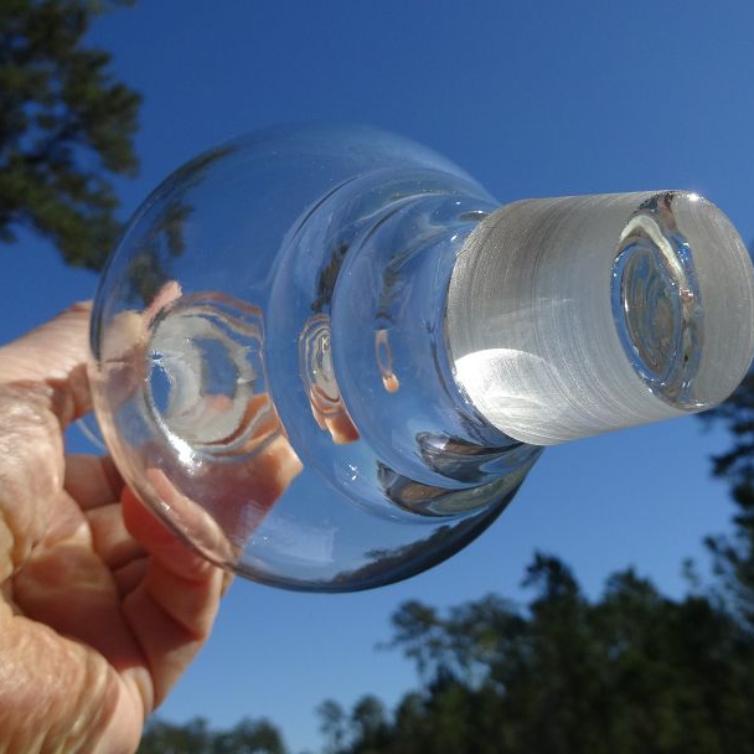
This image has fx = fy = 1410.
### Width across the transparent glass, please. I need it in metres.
Approximately 0.078m.

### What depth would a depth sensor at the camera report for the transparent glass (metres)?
About 0.232m.

